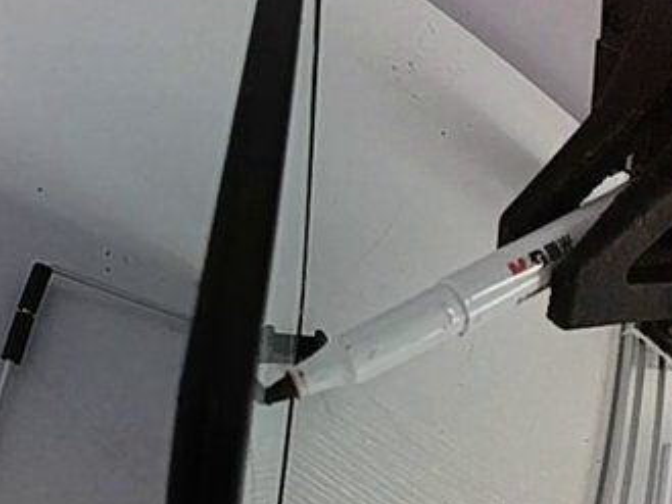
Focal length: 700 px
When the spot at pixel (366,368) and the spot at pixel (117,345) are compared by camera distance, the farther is the spot at pixel (117,345).
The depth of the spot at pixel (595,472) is 19.3 inches.
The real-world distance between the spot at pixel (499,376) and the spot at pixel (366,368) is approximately 15.9 inches.
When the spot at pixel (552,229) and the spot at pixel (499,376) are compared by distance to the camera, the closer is the spot at pixel (552,229).
